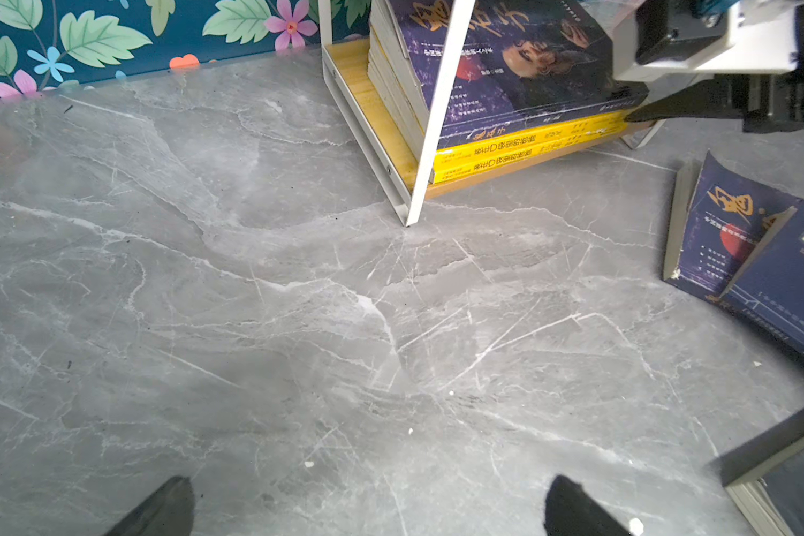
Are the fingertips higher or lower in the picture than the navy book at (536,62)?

lower

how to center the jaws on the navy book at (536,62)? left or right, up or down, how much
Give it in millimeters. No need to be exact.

right: 148, up: 116

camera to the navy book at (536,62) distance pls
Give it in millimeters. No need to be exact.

310

